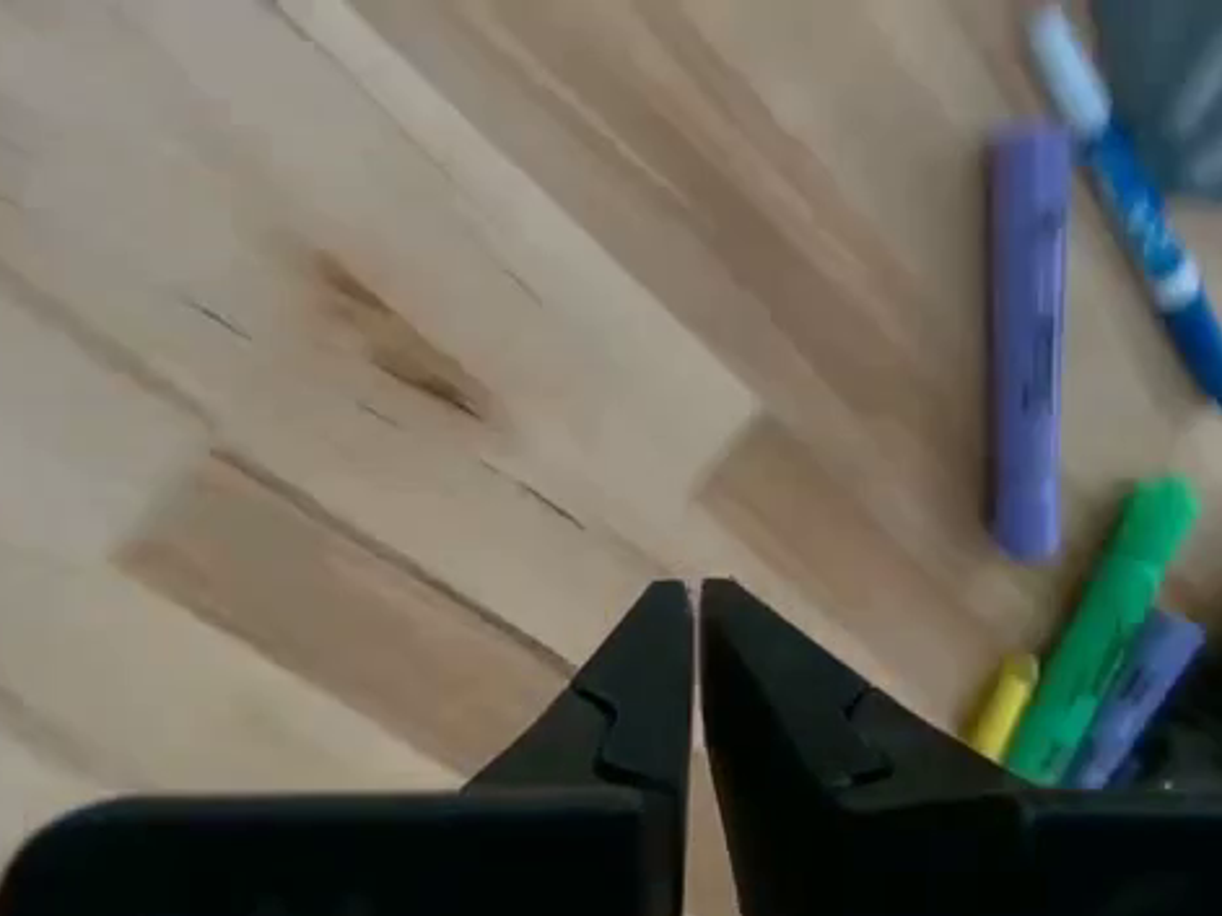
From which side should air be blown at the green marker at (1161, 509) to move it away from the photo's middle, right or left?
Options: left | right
left
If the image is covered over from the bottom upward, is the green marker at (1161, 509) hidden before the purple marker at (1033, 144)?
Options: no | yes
yes
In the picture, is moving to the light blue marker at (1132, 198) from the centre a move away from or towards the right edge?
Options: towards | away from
towards
